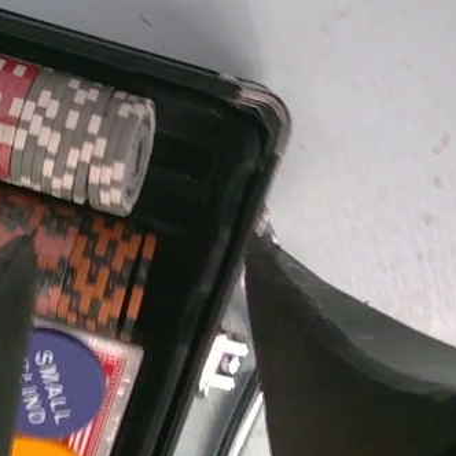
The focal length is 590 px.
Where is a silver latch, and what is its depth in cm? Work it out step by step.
Location: (230, 352)
Endpoints: (213, 389), (234, 339)
Apparent span = sqrt((234 - 213)^2 + (389 - 339)^2) = 54 px
Physical span ≈ 2.0 cm
Depth = focal length * physical span / apparent span = 590 * 2.0 / 54 = 21.9 cm
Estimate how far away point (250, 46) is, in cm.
21.3
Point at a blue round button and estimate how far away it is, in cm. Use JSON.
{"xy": [63, 381], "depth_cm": 22.2}
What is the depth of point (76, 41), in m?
0.184
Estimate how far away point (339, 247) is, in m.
0.233
